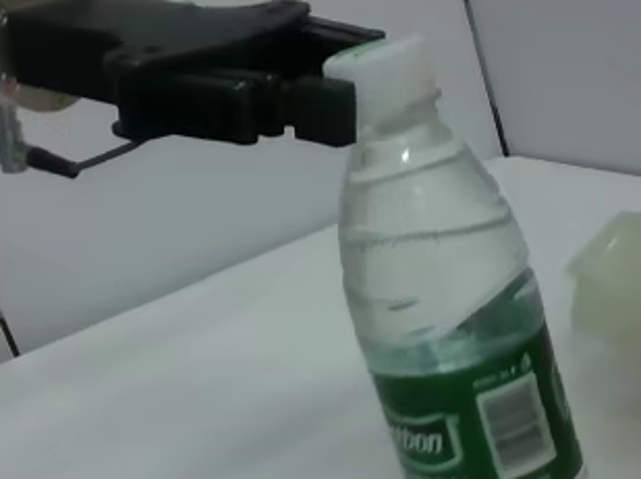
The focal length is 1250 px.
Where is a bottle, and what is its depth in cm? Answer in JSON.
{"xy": [436, 272], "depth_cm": 37.9}
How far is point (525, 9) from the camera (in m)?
0.901
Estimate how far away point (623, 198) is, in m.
0.822
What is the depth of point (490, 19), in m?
0.954
